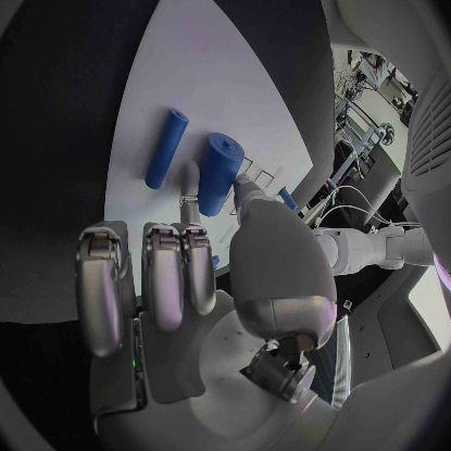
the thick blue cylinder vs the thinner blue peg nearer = The thinner blue peg.
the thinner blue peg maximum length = 5.0 cm.
